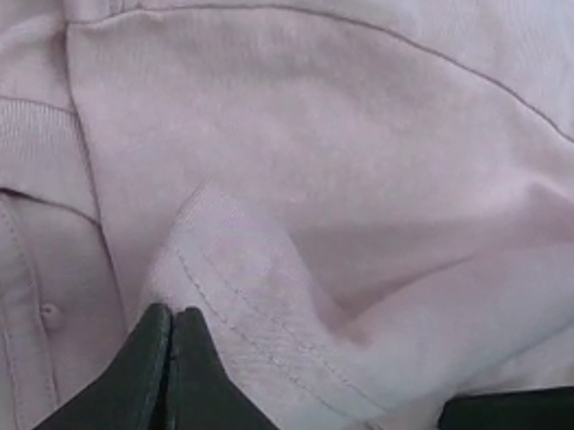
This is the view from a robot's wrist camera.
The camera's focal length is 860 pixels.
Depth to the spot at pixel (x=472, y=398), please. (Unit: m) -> approx. 0.248 meters
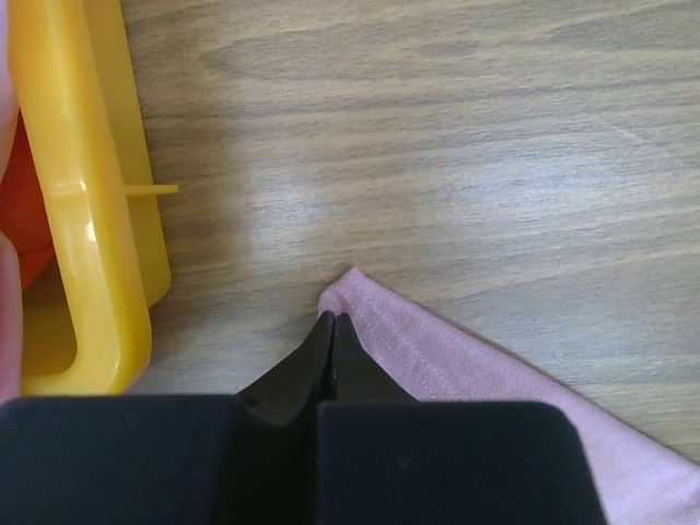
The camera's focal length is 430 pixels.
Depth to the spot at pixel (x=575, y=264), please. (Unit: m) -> approx. 0.152 meters
